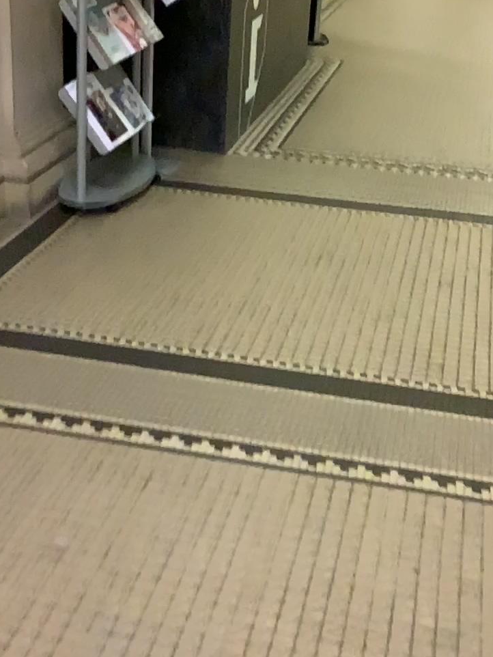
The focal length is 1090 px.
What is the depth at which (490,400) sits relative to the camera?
10.0ft

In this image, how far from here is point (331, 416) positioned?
2.94 m

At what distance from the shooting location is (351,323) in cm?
348

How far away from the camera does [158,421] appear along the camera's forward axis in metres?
2.88

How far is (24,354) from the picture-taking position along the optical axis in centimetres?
317

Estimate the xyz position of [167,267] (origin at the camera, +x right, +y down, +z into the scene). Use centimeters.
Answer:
(-28, -22, 384)

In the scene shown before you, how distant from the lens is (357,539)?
2.44 metres

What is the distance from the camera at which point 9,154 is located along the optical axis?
4201mm

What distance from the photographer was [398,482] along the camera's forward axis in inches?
105

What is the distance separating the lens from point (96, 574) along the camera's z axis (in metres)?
2.29
